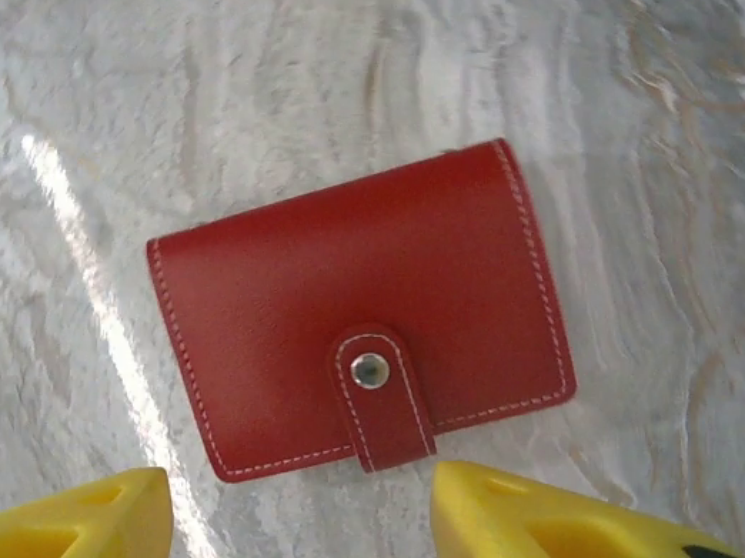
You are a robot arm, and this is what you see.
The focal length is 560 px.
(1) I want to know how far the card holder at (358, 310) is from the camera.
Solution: about 15.1 centimeters
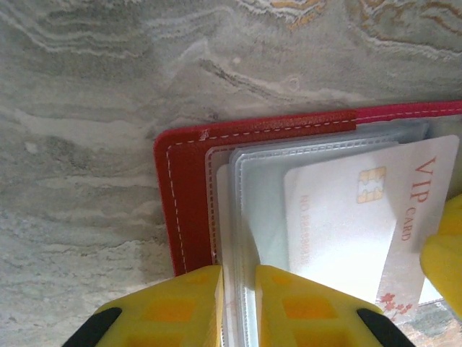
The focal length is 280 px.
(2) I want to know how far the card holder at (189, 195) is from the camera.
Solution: about 8.0 centimeters
